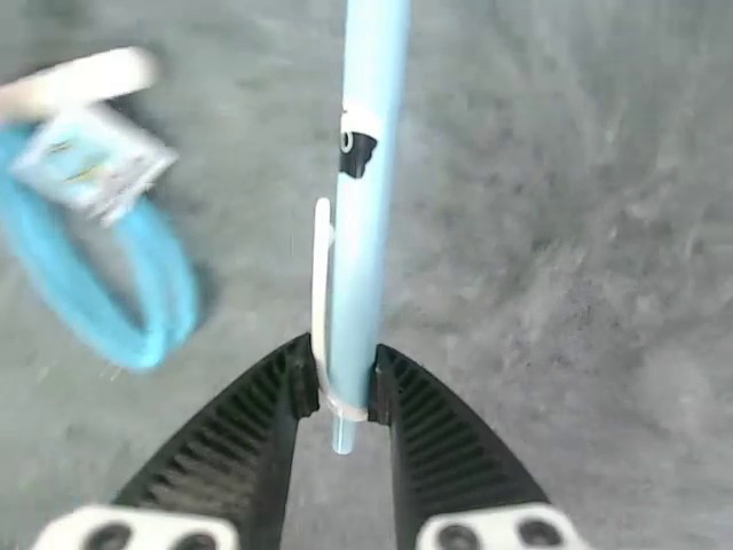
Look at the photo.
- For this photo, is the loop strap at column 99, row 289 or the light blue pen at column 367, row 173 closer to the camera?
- the light blue pen
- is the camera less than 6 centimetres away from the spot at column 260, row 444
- no
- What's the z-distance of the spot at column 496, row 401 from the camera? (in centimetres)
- 19 centimetres
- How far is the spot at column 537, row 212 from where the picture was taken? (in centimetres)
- 17 centimetres
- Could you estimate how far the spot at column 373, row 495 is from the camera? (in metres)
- 0.20 metres
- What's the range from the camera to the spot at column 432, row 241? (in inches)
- 7 inches
